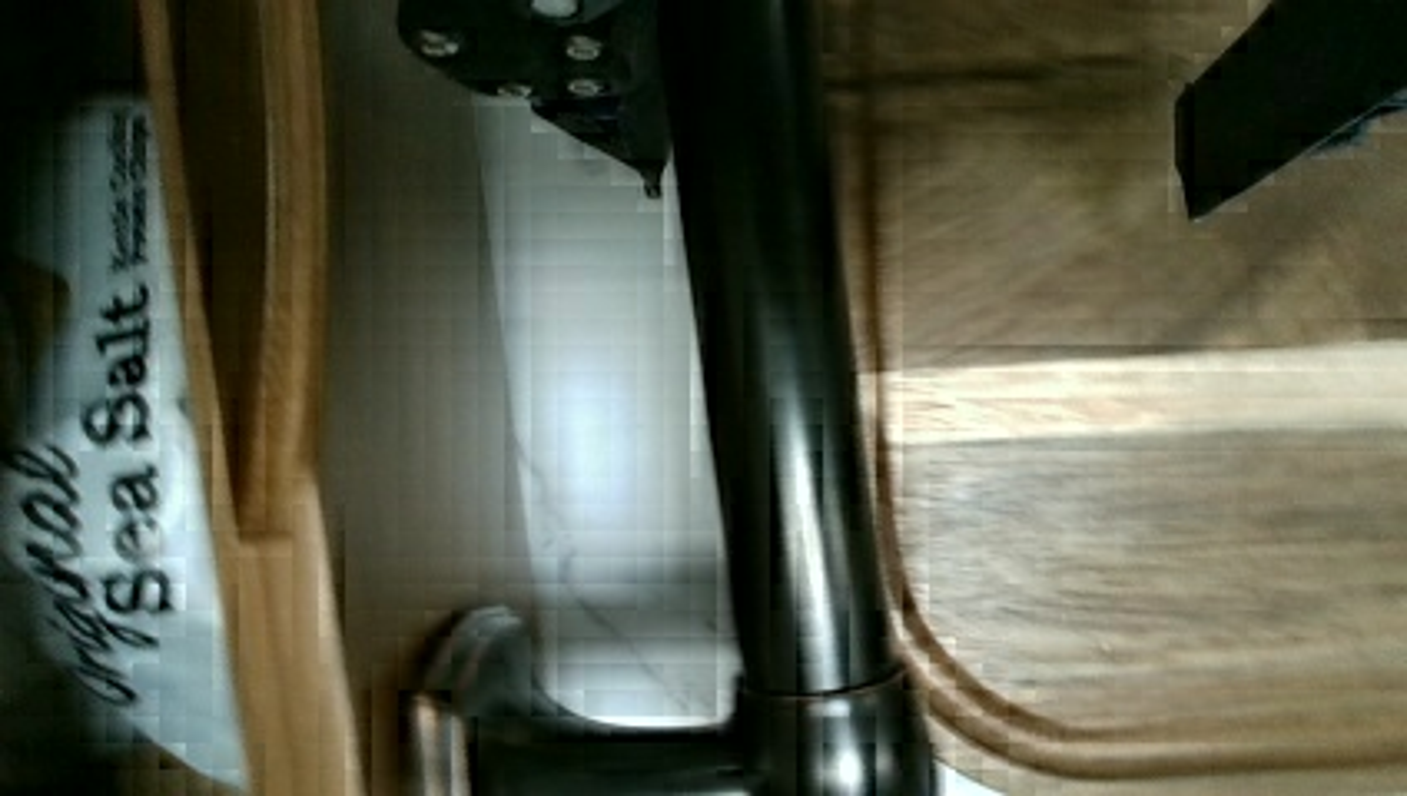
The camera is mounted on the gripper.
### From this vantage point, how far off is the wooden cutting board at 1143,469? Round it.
20 centimeters

